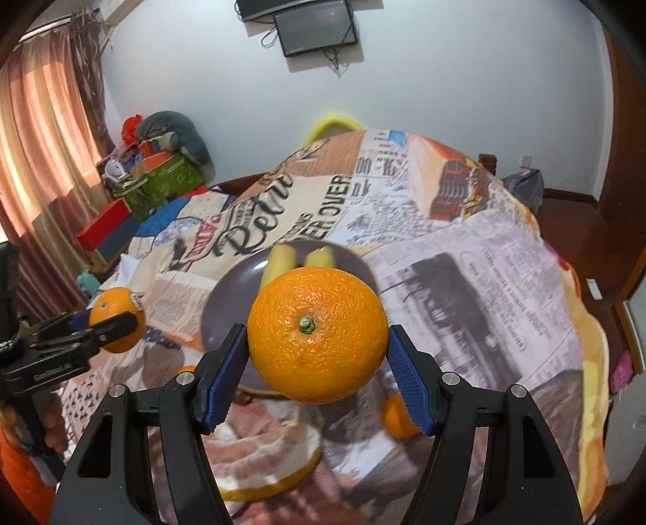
(1) distance the point at x=274, y=61 and the point at x=151, y=298
A. 546.4cm
B. 138.5cm
C. 275.1cm
D. 69.8cm
Solution: B
(2) What distance is the point at x=468, y=128 from the camera at?
A. 50.5cm
B. 108.3cm
C. 23.6cm
Solution: B
(3) Camera-to-point at x=363, y=95 range?
A. 435.4cm
B. 111.0cm
C. 219.9cm
D. 56.1cm
Solution: B
(4) From where this photo was taken, how far away is the point at x=151, y=298?
A. 53.4cm
B. 33.4cm
Solution: B
